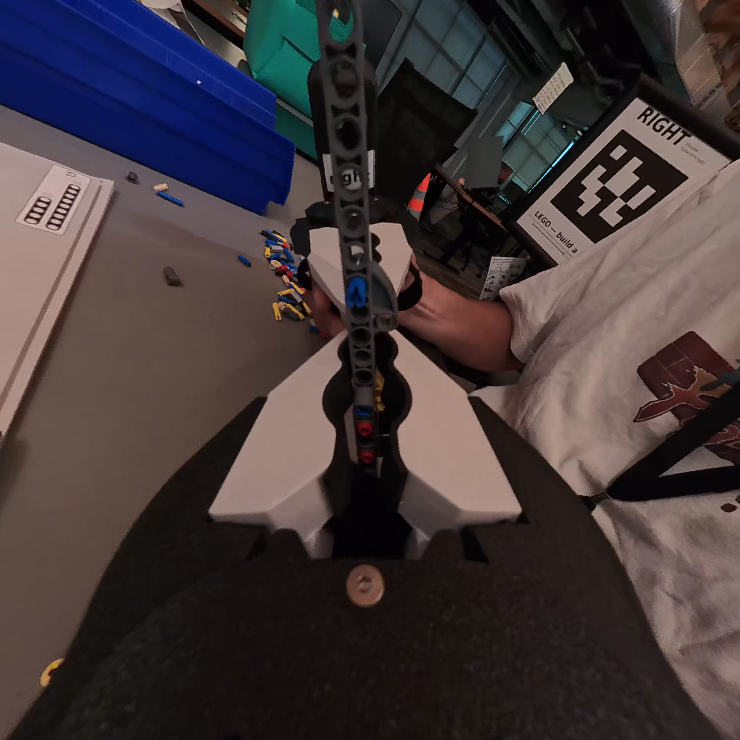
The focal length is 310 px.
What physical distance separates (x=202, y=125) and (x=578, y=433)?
19.72 inches

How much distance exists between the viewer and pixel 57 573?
127 mm

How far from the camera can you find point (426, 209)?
419.6cm

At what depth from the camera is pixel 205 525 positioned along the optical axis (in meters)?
0.062

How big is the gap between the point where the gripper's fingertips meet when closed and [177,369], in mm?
146

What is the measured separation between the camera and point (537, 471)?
0.241ft

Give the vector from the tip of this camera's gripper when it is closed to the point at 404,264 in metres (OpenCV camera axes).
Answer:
(0.020, -0.046, 0.026)

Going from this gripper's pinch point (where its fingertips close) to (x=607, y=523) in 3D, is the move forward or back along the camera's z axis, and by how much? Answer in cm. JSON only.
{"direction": "forward", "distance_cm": 12.1}

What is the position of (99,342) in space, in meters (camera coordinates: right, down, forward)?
(-0.170, -0.017, 0.196)

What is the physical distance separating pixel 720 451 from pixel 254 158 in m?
0.517

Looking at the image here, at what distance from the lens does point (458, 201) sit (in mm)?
4049

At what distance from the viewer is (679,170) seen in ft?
1.761

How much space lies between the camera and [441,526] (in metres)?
0.066

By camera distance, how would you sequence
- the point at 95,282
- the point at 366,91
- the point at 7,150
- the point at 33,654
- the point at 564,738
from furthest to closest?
1. the point at 7,150
2. the point at 95,282
3. the point at 366,91
4. the point at 33,654
5. the point at 564,738

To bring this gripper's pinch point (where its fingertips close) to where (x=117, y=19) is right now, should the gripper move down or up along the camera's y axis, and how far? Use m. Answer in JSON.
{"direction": "up", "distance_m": 0.416}

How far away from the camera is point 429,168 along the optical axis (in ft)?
3.514

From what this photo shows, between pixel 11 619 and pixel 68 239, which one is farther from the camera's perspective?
pixel 68 239

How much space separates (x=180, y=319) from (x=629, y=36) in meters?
6.115

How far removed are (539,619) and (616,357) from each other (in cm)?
33.2

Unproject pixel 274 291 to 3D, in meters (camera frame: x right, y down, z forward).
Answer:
(-0.102, -0.084, 0.330)

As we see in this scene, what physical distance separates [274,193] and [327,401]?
0.401 metres

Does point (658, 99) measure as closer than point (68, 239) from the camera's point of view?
No

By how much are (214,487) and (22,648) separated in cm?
12.4

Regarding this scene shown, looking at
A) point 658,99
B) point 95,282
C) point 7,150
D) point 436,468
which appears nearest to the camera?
point 436,468

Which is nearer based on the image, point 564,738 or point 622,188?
point 564,738

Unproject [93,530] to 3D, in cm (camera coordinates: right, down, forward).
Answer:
(-12.5, 7.3, 14.0)

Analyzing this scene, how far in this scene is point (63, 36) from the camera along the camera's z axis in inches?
10.20
